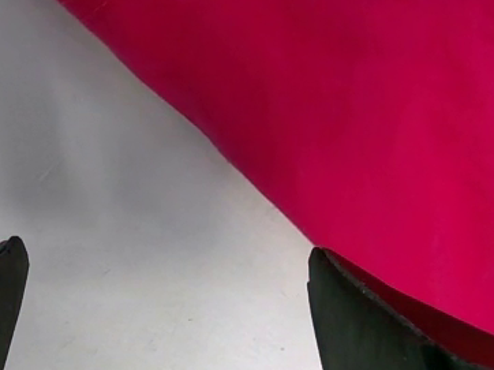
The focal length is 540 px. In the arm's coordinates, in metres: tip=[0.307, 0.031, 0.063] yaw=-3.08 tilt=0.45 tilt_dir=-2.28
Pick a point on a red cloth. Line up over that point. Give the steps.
Red cloth: pixel (389, 36)
Going straight down, the gripper lands at: (121, 162)
Offset right in the image ≈ 0.101 m
Offset up in the image ≈ 0.040 m
Image right, in the arm's axes = (cos(yaw), sin(yaw)) = (cos(-3.08), sin(-3.08)) = (-0.998, -0.062)
Image up, in the arm's axes = (-sin(yaw), cos(yaw)) = (0.062, -0.998)
Move = offset right × image right + offset up × image up = 0.101 × (-0.998, -0.062) + 0.040 × (0.062, -0.998) = (-0.098, -0.046) m
New position = tip + move = (0.307, 0.031) + (-0.098, -0.046) = (0.209, -0.015) m
Length of the move = √((-0.098)² + (-0.046)²) = 0.108 m
Lined up before the move (within 0.02 m)? 0.108 ≥ 0.02, so no
